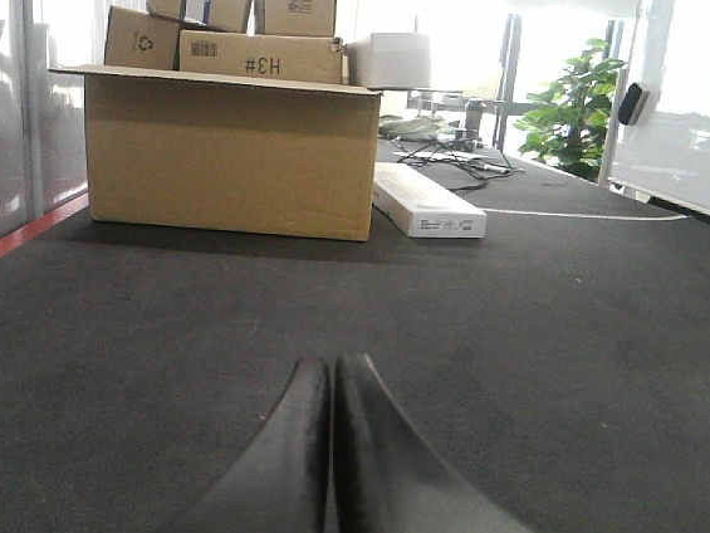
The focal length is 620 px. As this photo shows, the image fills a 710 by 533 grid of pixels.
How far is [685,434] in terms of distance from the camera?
51.6cm

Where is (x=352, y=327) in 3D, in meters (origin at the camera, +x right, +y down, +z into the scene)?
(-0.002, 0.065, 0.668)

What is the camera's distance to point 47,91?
1.051 metres

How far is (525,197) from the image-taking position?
1534mm

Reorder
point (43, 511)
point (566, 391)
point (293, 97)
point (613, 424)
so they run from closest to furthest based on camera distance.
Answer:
1. point (43, 511)
2. point (613, 424)
3. point (566, 391)
4. point (293, 97)

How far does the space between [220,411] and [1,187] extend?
2.141 ft

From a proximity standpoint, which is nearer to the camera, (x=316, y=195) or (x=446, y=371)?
(x=446, y=371)

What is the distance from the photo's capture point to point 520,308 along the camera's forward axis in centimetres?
77.0

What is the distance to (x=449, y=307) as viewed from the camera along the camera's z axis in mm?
749

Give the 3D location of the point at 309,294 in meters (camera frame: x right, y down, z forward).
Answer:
(-0.055, 0.034, 0.754)

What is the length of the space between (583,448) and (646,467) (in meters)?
0.043

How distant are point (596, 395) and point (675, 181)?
3.835ft

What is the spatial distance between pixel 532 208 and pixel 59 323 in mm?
1086

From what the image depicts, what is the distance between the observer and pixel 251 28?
103.7 cm

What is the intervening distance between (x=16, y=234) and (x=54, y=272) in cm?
24.6

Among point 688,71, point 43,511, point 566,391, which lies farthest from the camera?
point 688,71

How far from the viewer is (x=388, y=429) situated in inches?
3.51

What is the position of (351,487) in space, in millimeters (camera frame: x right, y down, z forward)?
(-1, 31, 90)

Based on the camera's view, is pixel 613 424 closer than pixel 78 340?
Yes

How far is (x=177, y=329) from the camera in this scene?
2.041ft

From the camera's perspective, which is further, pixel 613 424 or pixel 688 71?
pixel 688 71

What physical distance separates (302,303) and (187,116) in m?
0.385

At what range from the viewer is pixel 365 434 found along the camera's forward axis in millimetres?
88
